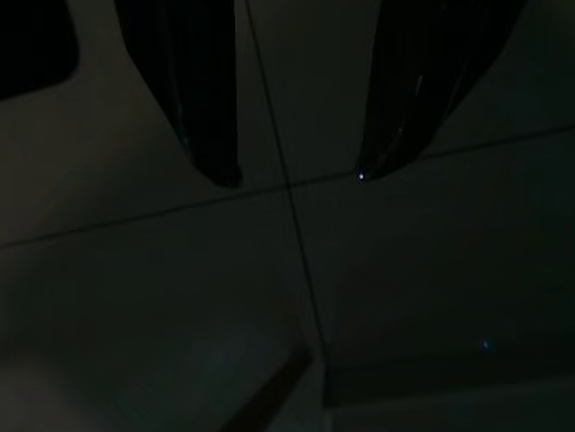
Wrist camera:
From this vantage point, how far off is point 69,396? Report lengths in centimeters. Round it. Approx. 86 centimeters.
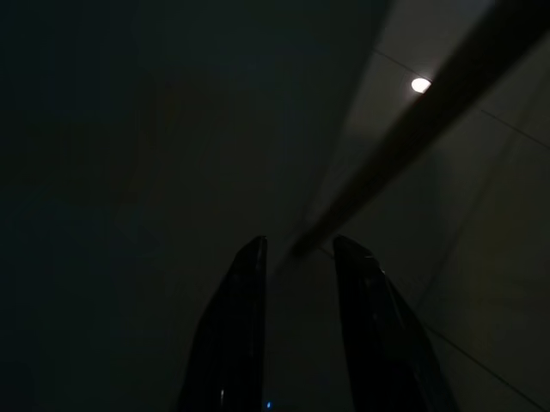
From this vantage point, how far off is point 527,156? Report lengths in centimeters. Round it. Approx. 88 centimeters.
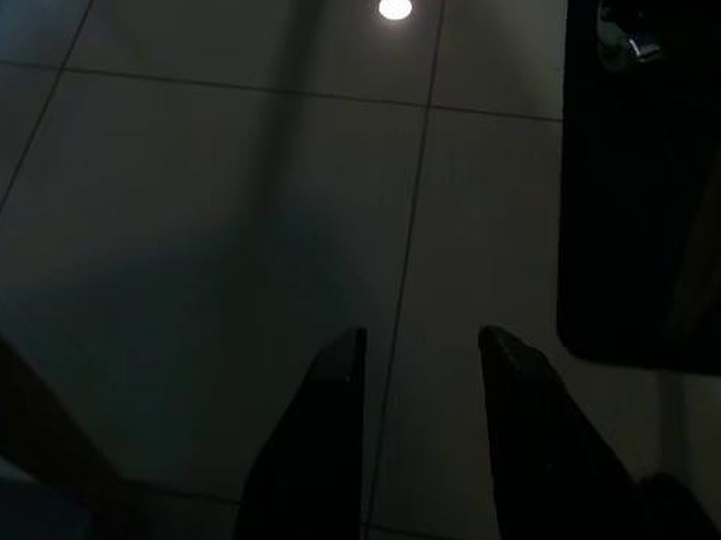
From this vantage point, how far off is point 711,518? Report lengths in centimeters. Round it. Approx. 65 centimeters.
